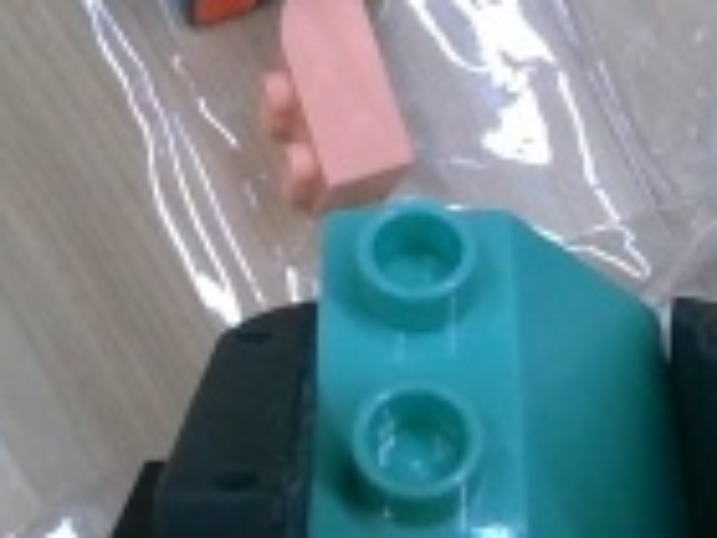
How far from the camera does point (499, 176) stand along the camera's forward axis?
266 mm

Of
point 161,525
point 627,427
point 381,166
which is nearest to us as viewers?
point 161,525

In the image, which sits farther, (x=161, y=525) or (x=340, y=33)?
(x=340, y=33)

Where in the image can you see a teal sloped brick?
(489, 443)

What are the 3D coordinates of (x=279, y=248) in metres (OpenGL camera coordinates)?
(-0.018, 0.005, -0.256)

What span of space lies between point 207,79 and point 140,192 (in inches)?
1.19

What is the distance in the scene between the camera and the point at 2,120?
251mm

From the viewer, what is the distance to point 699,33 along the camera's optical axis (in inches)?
11.02

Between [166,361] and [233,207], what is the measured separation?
0.038 metres

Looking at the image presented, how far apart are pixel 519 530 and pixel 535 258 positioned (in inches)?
0.95

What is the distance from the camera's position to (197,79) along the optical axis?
0.848 ft

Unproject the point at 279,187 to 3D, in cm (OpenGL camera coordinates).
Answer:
(-1.8, 1.9, -25.8)

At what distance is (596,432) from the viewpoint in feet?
0.299

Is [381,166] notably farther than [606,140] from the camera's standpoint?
No

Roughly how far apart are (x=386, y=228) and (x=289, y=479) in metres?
0.026

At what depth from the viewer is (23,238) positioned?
24.8cm

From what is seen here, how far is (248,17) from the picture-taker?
26.2 centimetres

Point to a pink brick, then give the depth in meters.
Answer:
[345, 94], 0.230 meters

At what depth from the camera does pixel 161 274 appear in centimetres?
25.1
